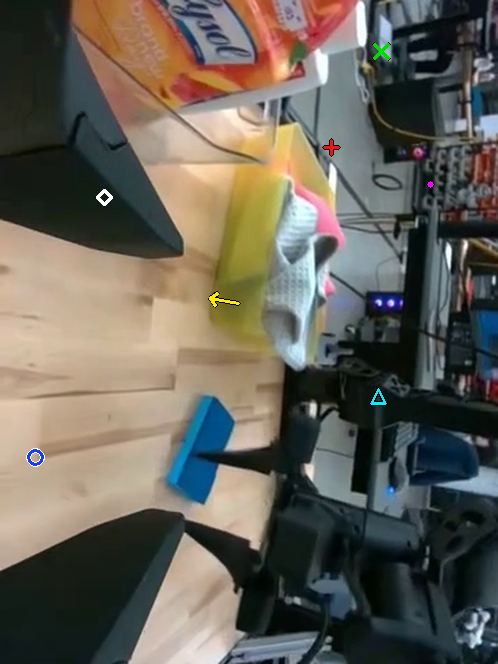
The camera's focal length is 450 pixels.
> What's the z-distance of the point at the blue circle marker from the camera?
roughly 308 millimeters
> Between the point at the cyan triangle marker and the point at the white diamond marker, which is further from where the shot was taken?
the point at the cyan triangle marker
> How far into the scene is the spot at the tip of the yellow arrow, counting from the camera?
roughly 499 millimeters
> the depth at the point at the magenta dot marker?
roughly 5393 millimeters
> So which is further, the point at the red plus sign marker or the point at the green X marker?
the point at the green X marker
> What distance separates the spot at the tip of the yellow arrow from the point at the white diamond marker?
roughly 427 millimeters
